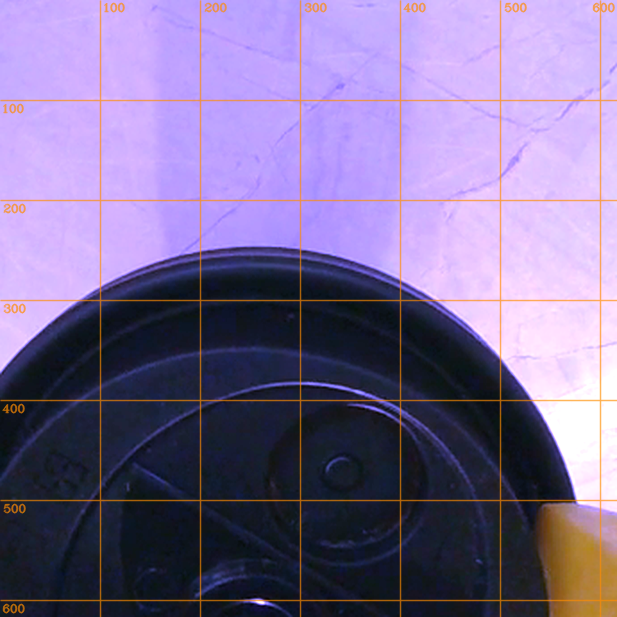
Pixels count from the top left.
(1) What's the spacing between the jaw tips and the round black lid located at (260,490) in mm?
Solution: 15mm
